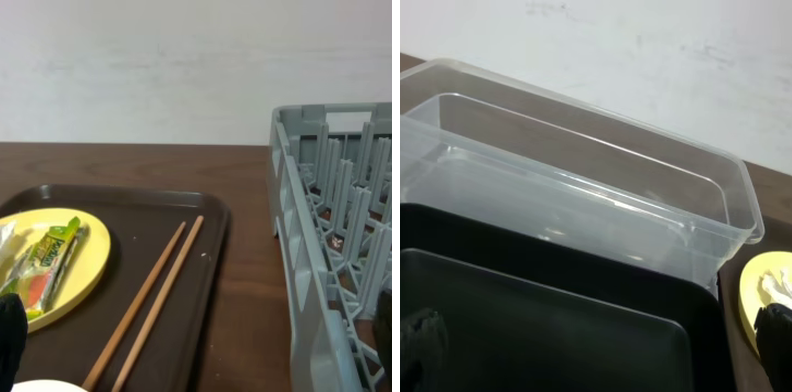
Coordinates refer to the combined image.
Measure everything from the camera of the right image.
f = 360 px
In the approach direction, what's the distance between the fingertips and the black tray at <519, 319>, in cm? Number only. 12.5
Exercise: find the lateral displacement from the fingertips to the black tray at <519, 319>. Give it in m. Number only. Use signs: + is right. -0.058
